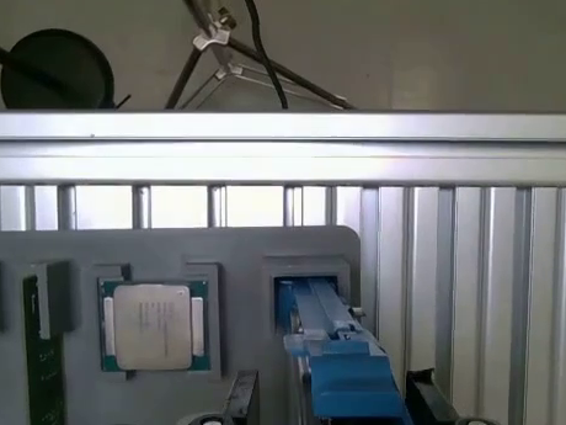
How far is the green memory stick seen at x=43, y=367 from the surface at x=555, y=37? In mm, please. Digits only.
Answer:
1183
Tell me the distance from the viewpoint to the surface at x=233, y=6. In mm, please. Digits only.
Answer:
1059
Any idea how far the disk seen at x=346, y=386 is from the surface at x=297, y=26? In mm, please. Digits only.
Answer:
1064
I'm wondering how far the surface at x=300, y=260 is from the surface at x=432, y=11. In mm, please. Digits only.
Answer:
994
